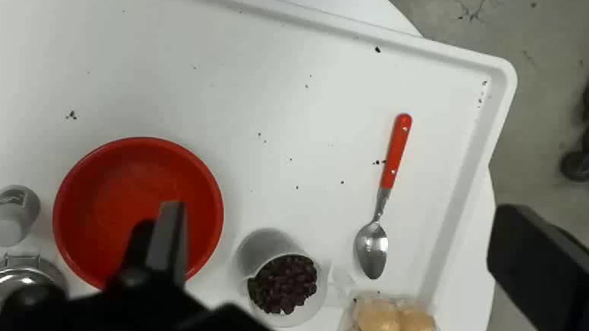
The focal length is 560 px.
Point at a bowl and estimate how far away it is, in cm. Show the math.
Location: (132, 190)
Endpoints: (52, 219), (222, 201)
Apparent span = √((222 - 52)² + (219 - 201)²) = 171 px
Actual span ≈ 16.4 cm
Distance = focal length × actual span / apparent span = 560 × 16.4 / 171 = 53.7 cm
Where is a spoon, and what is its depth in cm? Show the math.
Location: (382, 198)
Endpoints: (365, 275), (395, 118)
Apparent span = √((395 - 365)² + (275 - 118)²) = 160 px
Actual span ≈ 18.4 cm
Distance = focal length × actual span / apparent span = 560 × 18.4 / 160 = 64.4 cm
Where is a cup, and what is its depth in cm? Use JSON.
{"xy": [270, 250], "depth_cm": 61.6}
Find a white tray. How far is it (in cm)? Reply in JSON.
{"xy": [201, 76], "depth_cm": 56.9}
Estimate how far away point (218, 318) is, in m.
0.097
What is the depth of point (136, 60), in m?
0.552
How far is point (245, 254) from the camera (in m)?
0.625
